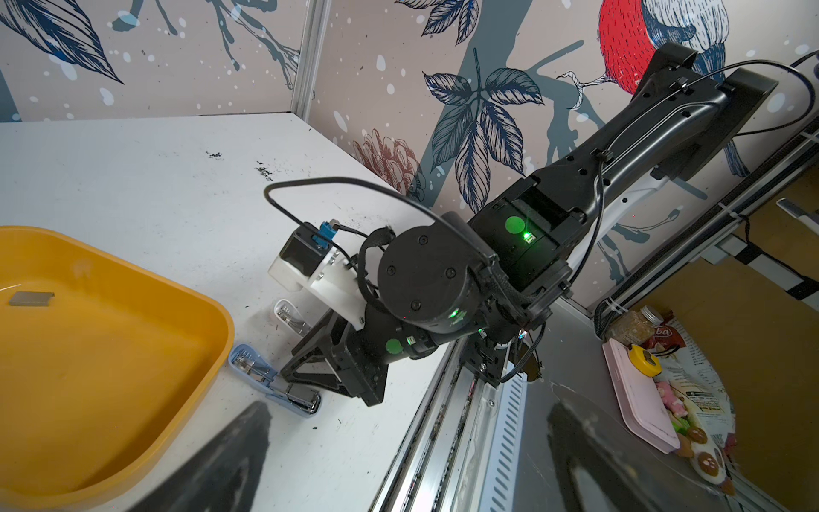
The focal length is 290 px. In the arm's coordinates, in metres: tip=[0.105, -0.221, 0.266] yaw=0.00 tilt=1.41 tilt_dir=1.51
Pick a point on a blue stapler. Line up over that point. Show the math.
Blue stapler: pixel (265, 376)
Going straight down, the gripper lands: below the picture
Offset right in the picture ~ -0.062 m
Offset up in the picture ~ 0.131 m
Picture right, in the arm's axes = (cos(yaw), sin(yaw)) = (cos(0.00), sin(0.00)) = (1.000, 0.000)
Picture up, in the arm's axes = (-sin(yaw), cos(yaw)) = (0.000, 1.000)
Move = offset right * picture right + offset up * picture up = -0.062 * (1.000, 0.000) + 0.131 * (0.000, 1.000) = (-0.062, 0.131) m
Target = tip + move = (0.105, -0.221) + (-0.062, 0.131) = (0.043, -0.090) m
Distance to move = sqrt((-0.062)**2 + 0.131**2) = 0.145 m
Lined up already (within 0.02 m)? 0.145 >= 0.02, so no
